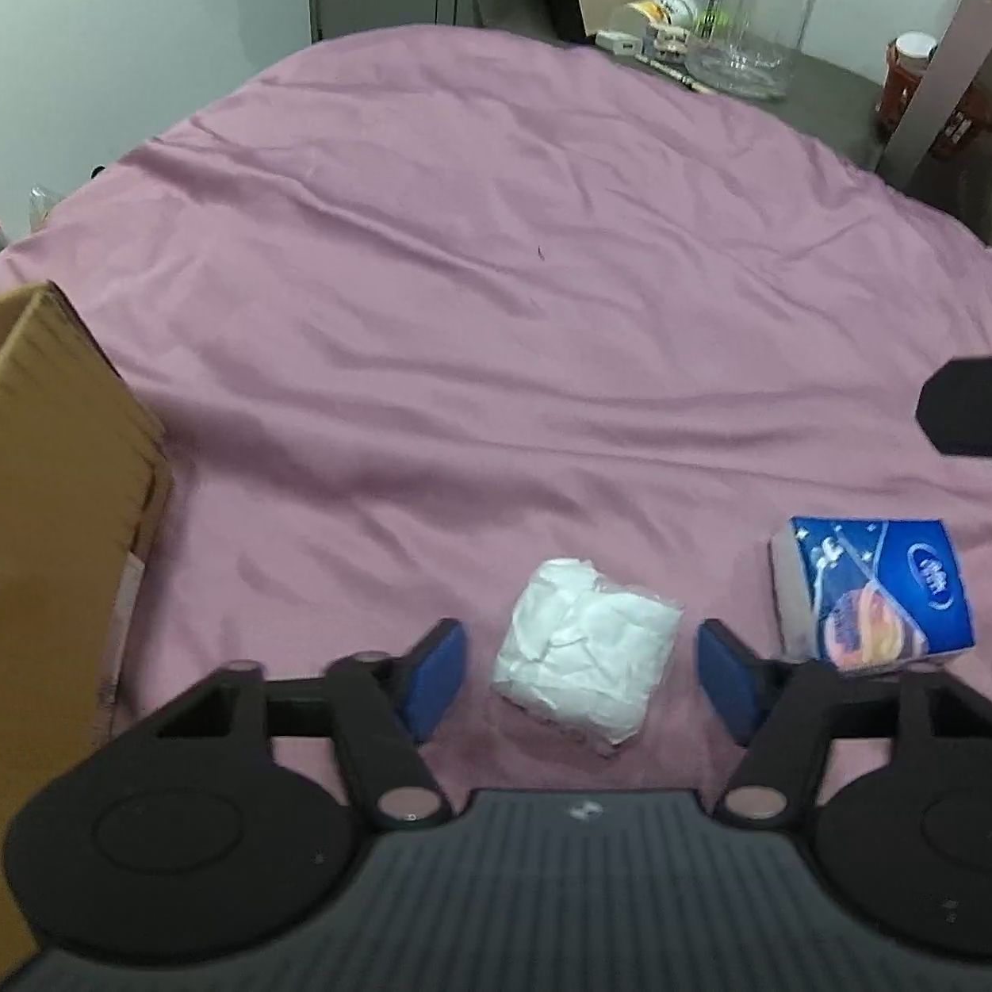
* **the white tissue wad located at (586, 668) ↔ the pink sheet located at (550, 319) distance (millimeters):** 156
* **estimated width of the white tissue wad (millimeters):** 39
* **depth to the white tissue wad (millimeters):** 130
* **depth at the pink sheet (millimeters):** 238
